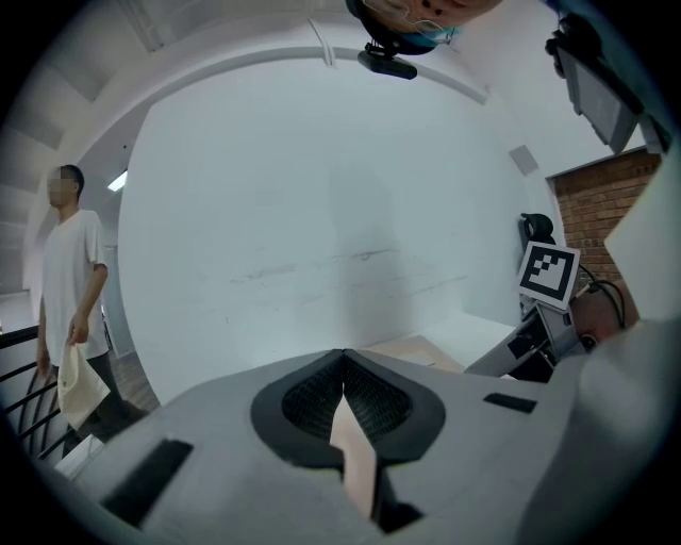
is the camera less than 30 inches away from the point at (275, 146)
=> yes
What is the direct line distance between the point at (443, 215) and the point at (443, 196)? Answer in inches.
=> 3.2 inches
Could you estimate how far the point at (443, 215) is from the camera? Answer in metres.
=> 0.526 metres
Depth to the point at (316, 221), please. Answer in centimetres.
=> 44.9 centimetres
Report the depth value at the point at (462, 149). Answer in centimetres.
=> 56.3 centimetres
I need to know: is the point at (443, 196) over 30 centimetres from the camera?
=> yes
